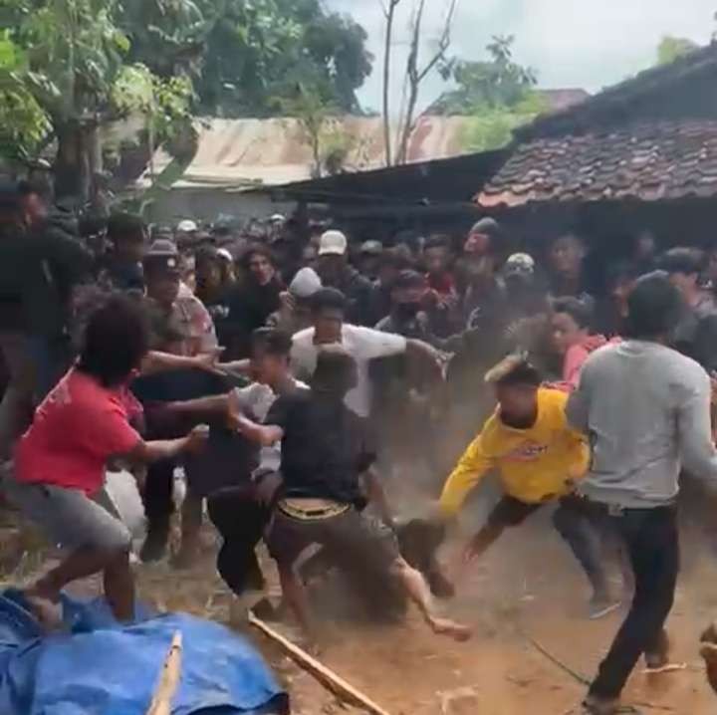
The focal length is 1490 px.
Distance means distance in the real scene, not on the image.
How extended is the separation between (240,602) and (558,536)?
8.17 ft

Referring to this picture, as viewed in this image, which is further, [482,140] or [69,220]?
[482,140]

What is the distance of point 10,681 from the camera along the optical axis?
4.62 m

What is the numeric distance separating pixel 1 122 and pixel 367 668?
24.5 feet

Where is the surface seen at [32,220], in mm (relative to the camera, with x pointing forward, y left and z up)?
(8805, 1921, 807)

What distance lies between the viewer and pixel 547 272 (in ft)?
35.1

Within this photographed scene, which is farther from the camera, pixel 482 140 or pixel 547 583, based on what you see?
pixel 482 140

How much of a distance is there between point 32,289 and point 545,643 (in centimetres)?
377

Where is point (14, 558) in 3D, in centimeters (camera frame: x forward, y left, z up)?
(885, 204, -119)

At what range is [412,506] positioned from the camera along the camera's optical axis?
9078 millimetres

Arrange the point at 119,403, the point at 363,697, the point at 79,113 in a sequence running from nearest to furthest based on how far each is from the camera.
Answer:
the point at 363,697, the point at 119,403, the point at 79,113

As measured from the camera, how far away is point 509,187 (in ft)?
47.1

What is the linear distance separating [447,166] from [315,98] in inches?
621

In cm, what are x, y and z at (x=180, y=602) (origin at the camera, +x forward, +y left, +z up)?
(804, 96, -132)

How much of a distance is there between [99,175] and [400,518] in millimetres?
13127

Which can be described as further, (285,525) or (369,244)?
(369,244)

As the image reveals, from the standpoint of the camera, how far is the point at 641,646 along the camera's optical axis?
19.6 ft

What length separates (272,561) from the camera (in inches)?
331

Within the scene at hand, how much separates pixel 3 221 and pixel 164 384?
1.35 metres

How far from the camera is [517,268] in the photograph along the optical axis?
9531mm

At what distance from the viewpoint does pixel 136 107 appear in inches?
715

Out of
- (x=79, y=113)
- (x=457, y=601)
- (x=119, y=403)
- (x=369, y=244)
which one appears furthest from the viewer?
(x=79, y=113)

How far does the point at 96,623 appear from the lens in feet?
16.1
